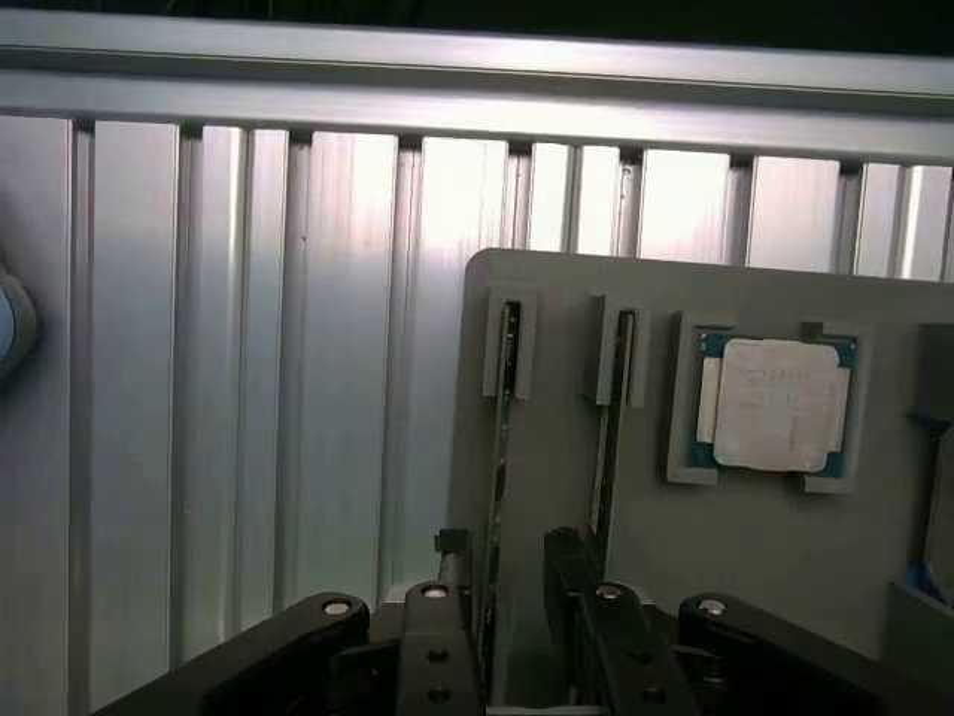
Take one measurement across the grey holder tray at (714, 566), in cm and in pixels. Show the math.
Actual span ≈ 16.3 cm
Edge pixels: (454, 473), (924, 506)
Span in pixels = √((924 - 454)² + (506 - 473)²) = 471 px
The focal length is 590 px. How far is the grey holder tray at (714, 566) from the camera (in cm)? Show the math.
Depth = focal length × actual span / span in pixels = 590 × 16.3 / 471 = 20.4 cm
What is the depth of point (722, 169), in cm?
20.2
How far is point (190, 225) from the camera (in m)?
0.206
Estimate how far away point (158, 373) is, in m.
0.209
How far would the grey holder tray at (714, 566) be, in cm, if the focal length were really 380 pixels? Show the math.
Depth = focal length × actual span / span in pixels = 380 × 16.3 / 471 = 13.2 cm
